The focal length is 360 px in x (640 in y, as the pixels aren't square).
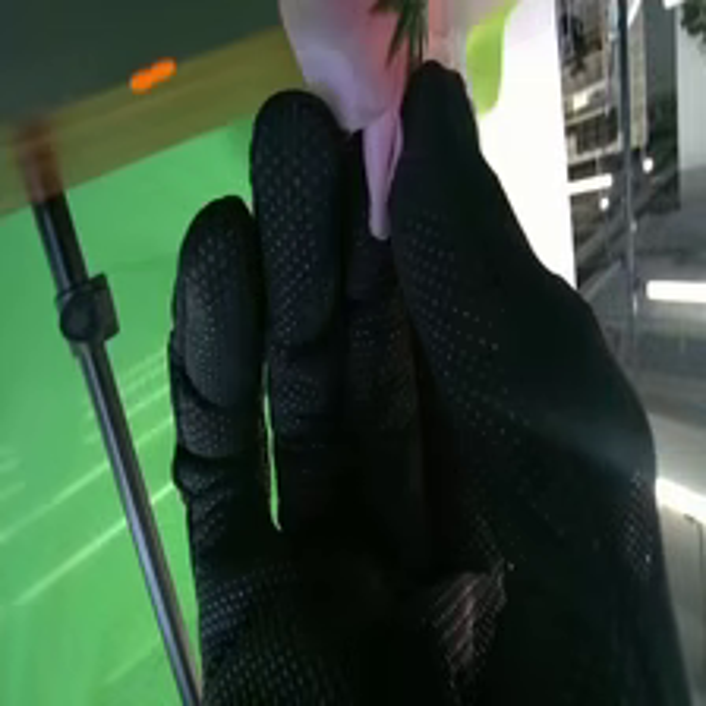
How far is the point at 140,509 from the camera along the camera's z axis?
0.32 m

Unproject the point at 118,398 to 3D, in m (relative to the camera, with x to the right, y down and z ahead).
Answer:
(-0.207, 0.024, 0.308)

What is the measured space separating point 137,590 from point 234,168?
745 millimetres

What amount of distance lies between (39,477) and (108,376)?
2.770 ft

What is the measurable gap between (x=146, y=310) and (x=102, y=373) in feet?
2.51

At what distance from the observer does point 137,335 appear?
961mm

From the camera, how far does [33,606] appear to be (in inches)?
35.32

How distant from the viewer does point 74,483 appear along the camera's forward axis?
3.018 feet

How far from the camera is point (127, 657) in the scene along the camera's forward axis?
1005 millimetres

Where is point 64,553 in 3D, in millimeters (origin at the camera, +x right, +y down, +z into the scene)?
(-761, 297, 921)

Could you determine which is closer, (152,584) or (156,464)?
(152,584)

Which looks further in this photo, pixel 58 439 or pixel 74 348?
pixel 58 439

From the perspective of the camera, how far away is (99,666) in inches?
38.33

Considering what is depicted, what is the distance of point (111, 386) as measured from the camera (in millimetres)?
303

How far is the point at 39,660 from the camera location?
912 millimetres

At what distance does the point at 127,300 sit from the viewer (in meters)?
0.95

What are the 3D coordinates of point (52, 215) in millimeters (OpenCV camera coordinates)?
(-238, -59, 275)

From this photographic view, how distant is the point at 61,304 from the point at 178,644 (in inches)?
7.77

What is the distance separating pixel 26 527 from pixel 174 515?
0.33 metres

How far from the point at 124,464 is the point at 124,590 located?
2.874ft

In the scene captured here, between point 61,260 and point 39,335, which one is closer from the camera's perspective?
point 61,260
